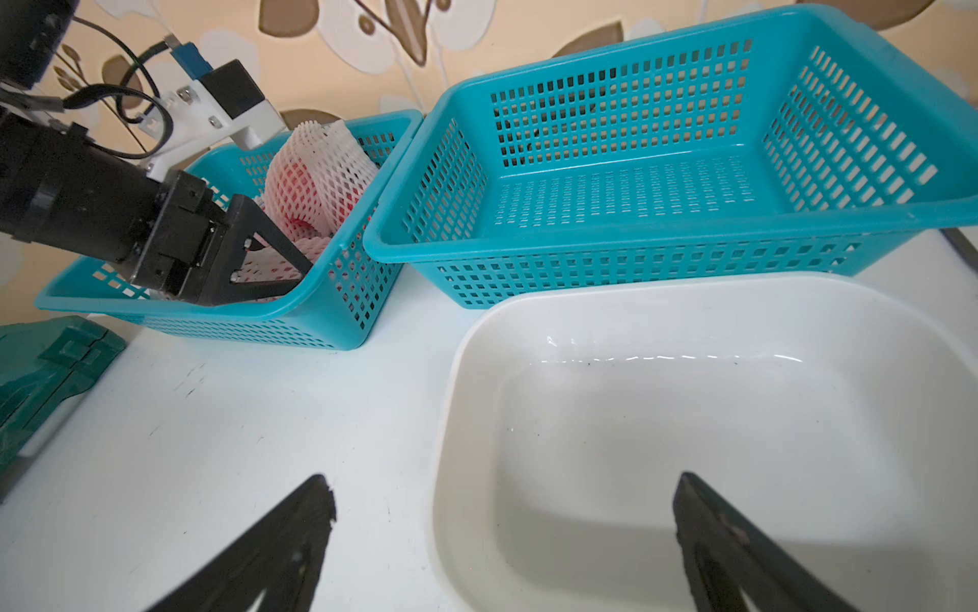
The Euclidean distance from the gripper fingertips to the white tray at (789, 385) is 0.218 m.
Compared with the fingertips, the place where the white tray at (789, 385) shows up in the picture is higher.
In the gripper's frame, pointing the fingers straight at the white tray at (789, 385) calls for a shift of 0.182 m right and 0.052 m down.
